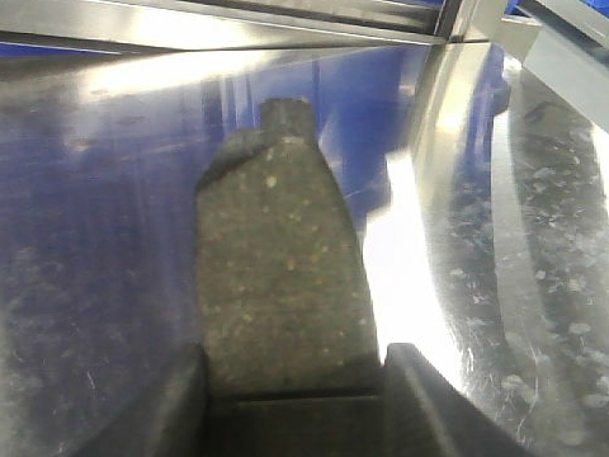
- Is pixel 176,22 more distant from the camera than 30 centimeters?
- Yes.
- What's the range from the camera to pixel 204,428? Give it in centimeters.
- 10.9 centimeters.
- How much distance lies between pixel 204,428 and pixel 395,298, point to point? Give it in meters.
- 0.327 meters.
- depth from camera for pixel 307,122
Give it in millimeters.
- 121 millimeters.
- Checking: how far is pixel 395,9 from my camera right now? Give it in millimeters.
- 776 millimeters.
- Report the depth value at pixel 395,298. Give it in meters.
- 0.426 meters.
